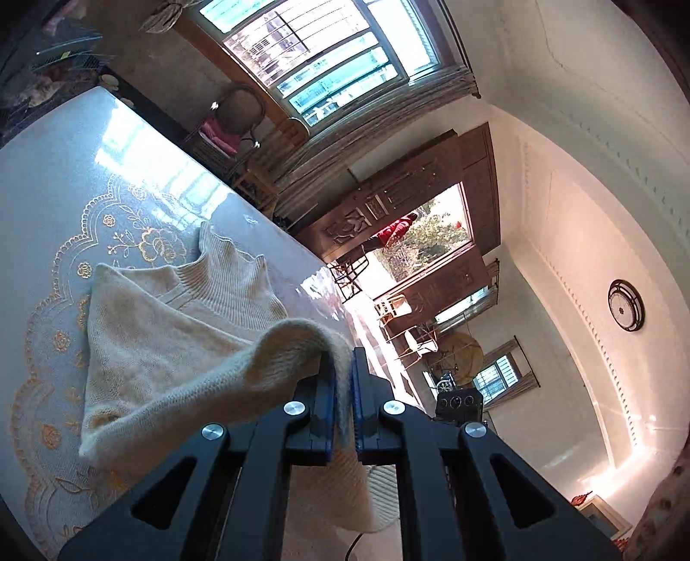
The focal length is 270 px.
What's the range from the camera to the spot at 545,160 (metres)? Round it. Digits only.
2.11
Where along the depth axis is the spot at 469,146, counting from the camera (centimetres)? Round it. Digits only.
246
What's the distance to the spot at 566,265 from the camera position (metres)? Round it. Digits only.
2.89
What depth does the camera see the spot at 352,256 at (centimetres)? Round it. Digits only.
311
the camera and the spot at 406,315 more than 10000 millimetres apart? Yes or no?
No.
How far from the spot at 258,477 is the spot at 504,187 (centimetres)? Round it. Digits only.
425
